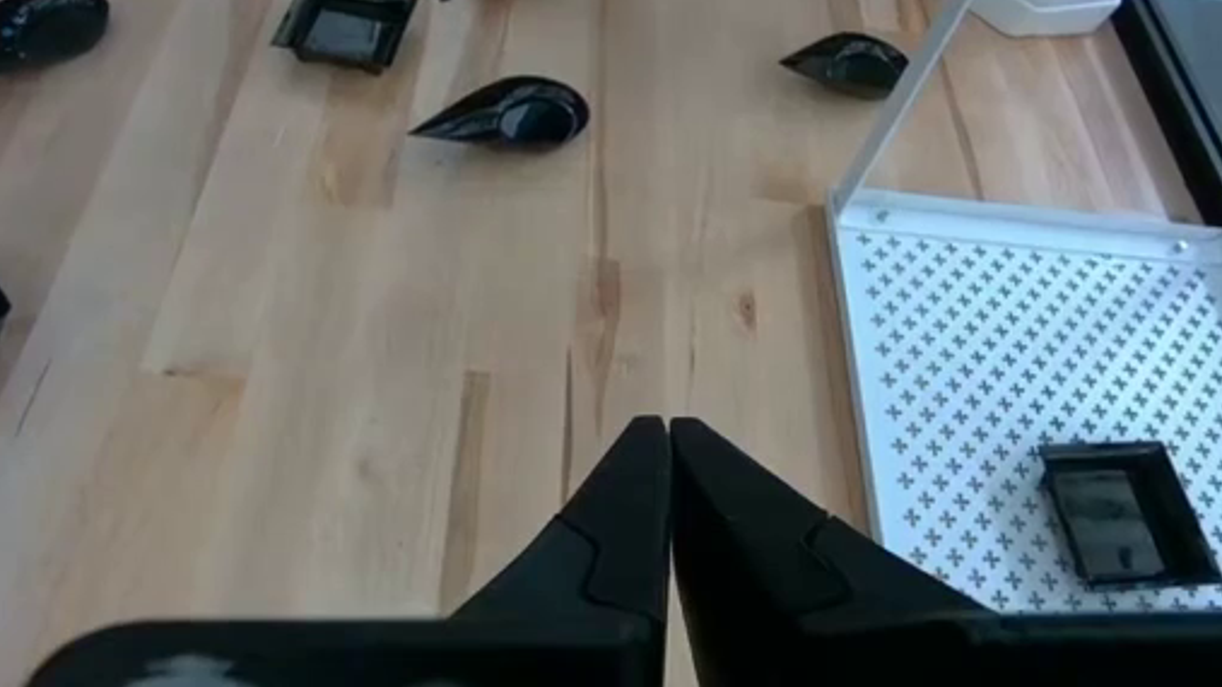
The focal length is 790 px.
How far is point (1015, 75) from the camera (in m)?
0.49
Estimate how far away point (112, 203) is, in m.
0.35
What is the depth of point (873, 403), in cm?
35.1
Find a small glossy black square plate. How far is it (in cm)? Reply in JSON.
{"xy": [350, 13], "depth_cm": 42.2}
